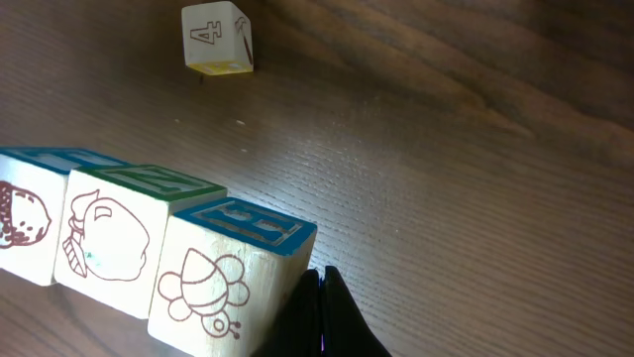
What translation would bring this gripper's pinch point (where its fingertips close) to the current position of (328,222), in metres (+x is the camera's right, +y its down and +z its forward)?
(0.009, -0.007, 0.103)

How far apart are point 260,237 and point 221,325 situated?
0.023 m

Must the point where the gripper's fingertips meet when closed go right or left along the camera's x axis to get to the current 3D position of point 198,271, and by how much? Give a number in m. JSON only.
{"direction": "left", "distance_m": 0.028}

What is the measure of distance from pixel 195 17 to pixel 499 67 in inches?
6.48

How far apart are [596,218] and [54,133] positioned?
1.131ft

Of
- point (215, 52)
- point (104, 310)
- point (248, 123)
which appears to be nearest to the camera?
point (215, 52)

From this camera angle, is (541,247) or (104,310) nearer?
(541,247)

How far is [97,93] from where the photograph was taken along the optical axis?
0.707 feet

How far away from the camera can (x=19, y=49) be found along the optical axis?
0.222 meters

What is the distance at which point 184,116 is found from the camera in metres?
0.207

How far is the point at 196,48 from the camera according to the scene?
168 millimetres

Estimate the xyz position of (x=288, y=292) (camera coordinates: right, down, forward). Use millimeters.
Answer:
(-6, 29, 80)

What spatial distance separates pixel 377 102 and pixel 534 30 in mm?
89

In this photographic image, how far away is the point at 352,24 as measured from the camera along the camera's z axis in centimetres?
18.4

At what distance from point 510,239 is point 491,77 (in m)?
0.091

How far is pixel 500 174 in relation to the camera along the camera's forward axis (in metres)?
0.179

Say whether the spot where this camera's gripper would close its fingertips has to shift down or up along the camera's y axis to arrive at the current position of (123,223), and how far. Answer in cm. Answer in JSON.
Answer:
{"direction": "up", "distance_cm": 2.3}

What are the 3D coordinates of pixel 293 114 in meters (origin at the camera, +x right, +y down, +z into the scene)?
(-0.012, -0.038, 0.195)

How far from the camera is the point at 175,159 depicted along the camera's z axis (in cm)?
21.1

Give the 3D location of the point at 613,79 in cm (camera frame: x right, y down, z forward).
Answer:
(15.5, -5.0, 16.5)

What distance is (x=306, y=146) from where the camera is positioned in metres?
0.195

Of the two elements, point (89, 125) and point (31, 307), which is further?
point (31, 307)

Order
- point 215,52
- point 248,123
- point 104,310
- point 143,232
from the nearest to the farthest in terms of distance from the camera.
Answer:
point 143,232, point 215,52, point 248,123, point 104,310

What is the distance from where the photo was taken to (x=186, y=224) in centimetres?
8.1

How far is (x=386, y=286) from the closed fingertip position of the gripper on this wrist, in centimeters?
11.5

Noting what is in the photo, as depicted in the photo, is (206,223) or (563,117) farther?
(563,117)

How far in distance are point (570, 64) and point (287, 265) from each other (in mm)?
186
